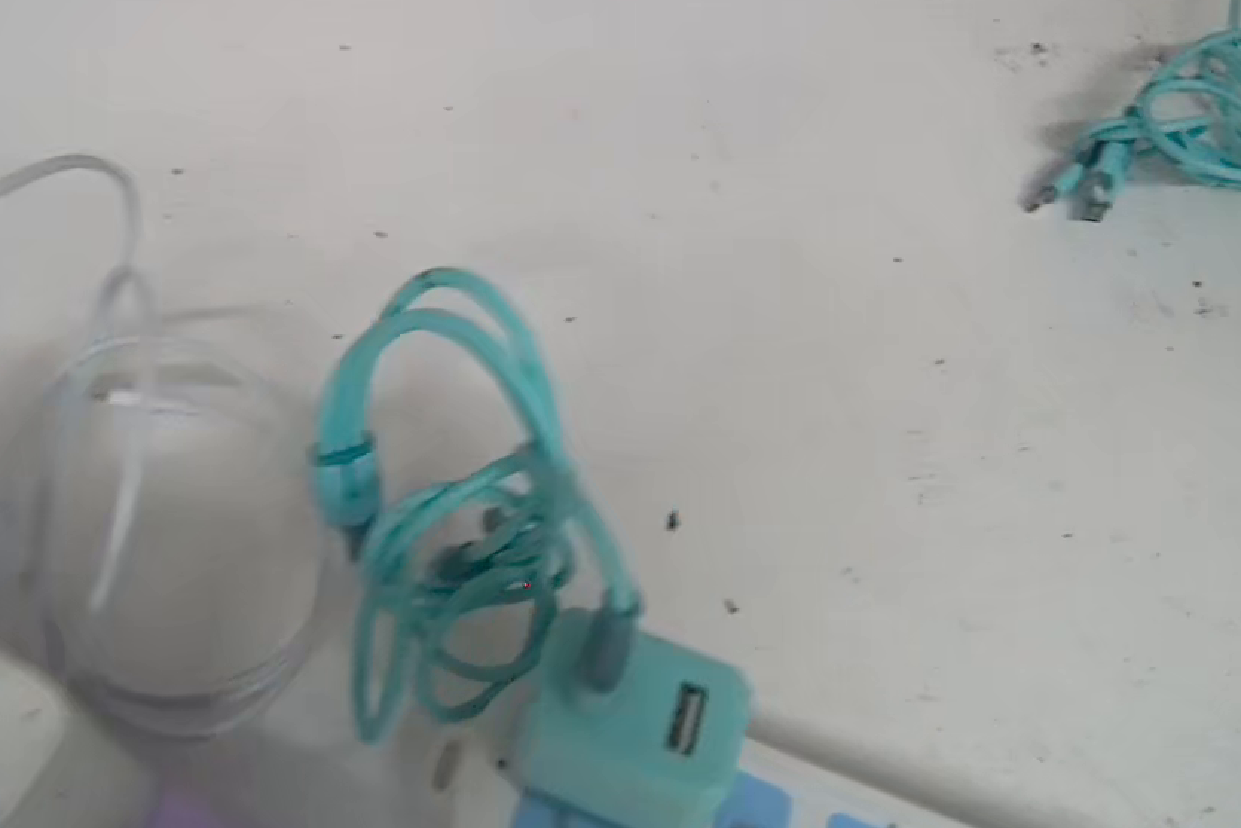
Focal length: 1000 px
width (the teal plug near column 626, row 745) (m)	0.039
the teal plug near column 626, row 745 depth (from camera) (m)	0.183
